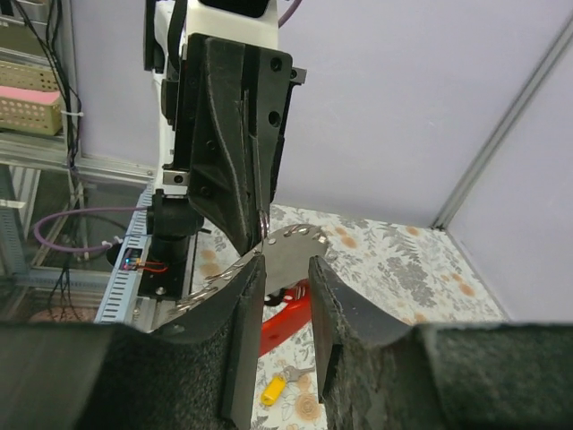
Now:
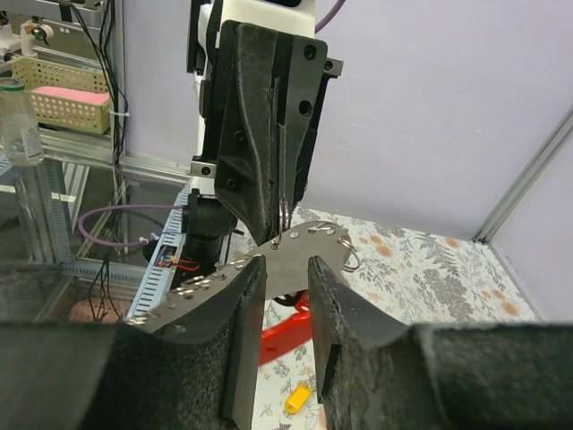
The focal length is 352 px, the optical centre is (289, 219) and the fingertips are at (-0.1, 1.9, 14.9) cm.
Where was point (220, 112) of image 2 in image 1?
[191, 123]
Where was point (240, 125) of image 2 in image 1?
[212, 137]
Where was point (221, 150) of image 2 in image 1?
[193, 160]
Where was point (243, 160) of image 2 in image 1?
[216, 169]
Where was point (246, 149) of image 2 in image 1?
[220, 159]
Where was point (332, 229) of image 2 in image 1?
[306, 230]
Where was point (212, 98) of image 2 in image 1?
[181, 109]
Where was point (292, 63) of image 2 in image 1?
[259, 75]
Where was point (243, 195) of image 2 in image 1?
[219, 203]
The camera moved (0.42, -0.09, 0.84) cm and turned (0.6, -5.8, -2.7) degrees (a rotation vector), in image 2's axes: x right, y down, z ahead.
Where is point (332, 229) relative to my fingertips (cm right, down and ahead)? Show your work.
In image 1: (306, 230)
Lens distortion: small
Without the rotation = (306, 230) rotated by (-0.6, 5.8, 2.7) degrees = (341, 235)
Disparity in x = 341 - 332 = 9 px, too small to triangulate
Depth by eye ≈ 15.7 cm
Right of the camera = (x - centre x) × depth / focal length = (332 - 289) × 15.7 / 352 = 1.9 cm
Down from the camera = (y - centre y) × depth / focal length = (229 - 219) × 15.7 / 352 = 0.4 cm
From the fingertips = (right, down, depth) - fingertips = (1.9, 0.4, 15.7) - (-0.1, 1.9, 14.9) = (2.0, -1.5, 0.8) cm
Between the fingers? no
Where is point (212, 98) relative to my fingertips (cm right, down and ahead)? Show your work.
In image 1: (181, 109)
Lens distortion: too large to triangulate
Depth by eye ≈ 20.7 cm
Right of the camera = (x - centre x) × depth / focal length = (212 - 289) × 20.7 / 352 = -4.5 cm
Down from the camera = (y - centre y) × depth / focal length = (98 - 219) × 20.7 / 352 = -7.1 cm
From the fingertips = (right, down, depth) - fingertips = (-4.5, -7.1, 20.7) - (-0.1, 1.9, 14.9) = (-4.4, -9.0, 5.8) cm
Between the fingers? no
